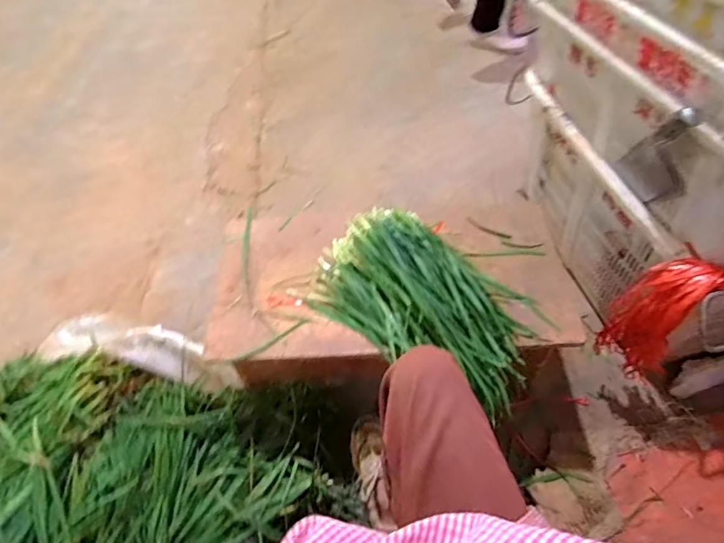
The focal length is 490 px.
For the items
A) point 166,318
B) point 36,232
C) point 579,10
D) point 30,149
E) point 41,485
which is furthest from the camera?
point 30,149

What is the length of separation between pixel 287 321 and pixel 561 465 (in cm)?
54.6

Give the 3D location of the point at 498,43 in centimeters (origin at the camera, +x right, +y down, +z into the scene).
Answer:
(43.2, -71.8, 153.9)

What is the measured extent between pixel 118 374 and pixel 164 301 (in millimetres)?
320

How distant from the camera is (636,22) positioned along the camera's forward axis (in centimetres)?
67.3

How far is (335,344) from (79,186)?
3.197ft

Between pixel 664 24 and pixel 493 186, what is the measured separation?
2.105 feet

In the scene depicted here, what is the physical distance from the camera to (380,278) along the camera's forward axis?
2.422 feet

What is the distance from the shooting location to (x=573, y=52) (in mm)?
847

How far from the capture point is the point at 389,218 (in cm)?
79.1

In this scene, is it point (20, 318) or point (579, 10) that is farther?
point (20, 318)

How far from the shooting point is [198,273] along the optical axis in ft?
3.701

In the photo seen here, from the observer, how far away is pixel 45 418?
0.739m

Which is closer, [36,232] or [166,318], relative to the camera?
[166,318]

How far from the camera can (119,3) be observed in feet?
6.073

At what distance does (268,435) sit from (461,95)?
112.0 cm

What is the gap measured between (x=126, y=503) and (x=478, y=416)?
567 mm

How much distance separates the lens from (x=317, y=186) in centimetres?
130.1

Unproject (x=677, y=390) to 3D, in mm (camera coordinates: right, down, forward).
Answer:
(596, 224, 917)

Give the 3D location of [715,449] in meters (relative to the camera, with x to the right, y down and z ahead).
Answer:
(0.615, 0.309, 0.844)

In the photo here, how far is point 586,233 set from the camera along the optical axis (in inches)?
38.43

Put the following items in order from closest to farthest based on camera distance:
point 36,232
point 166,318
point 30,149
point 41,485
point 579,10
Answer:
point 41,485 → point 579,10 → point 166,318 → point 36,232 → point 30,149

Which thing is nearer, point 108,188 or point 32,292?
point 32,292
